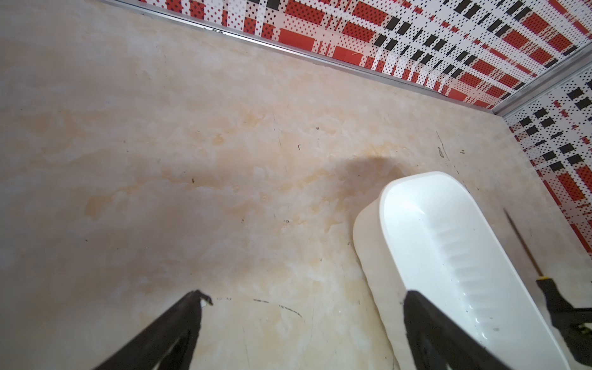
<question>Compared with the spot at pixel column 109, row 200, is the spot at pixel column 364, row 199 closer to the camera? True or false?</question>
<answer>False.</answer>
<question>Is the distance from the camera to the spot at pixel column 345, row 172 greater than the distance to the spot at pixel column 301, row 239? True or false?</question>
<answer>True.</answer>
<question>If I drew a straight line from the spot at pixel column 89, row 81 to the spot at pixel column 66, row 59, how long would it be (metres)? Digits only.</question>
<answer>0.03</answer>
